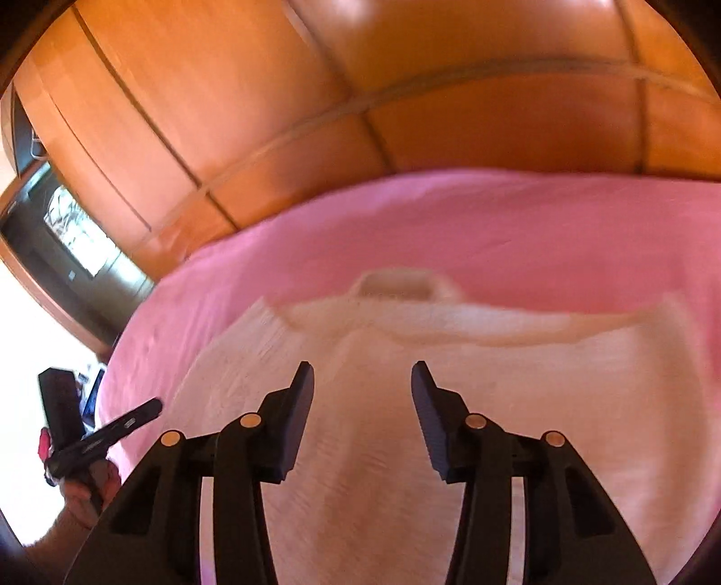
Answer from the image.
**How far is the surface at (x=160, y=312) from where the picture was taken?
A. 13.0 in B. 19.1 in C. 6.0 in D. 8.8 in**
B

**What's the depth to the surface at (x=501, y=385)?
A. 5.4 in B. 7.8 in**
A

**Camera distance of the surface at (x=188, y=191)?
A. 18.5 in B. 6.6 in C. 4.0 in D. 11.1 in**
A

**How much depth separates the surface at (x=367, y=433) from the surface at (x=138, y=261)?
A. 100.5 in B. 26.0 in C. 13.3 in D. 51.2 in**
B

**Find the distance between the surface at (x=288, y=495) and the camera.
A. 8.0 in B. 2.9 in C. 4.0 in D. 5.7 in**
D

